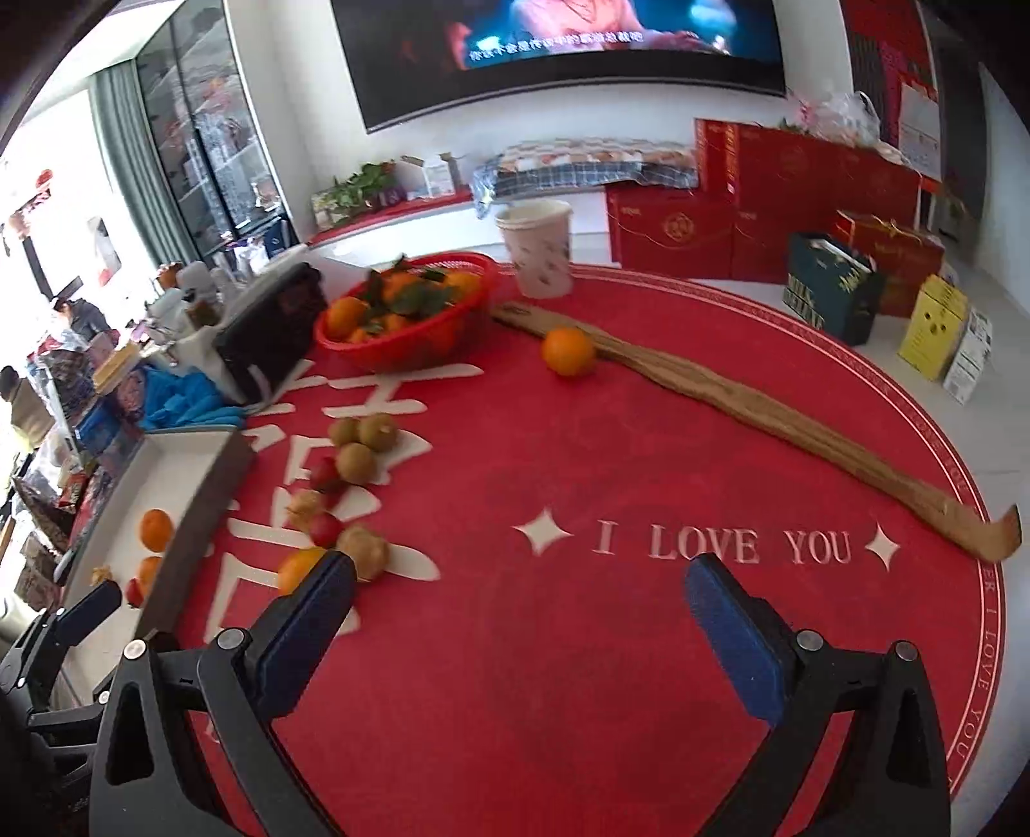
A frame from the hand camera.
Prompt: Depth estimate for the long wooden stick seen at x=795, y=431, please. [cm] Reply in plain English.
Response: The depth is 19.4 cm.

Prompt: Width of the orange seen at x=566, y=349 please. [cm] Reply in plain English.
Response: Roughly 3.6 cm.

Prompt: What's the distance from my viewpoint to the orange seen at x=566, y=349, in cm? Reply in plain English.
Response: Roughly 25.4 cm.

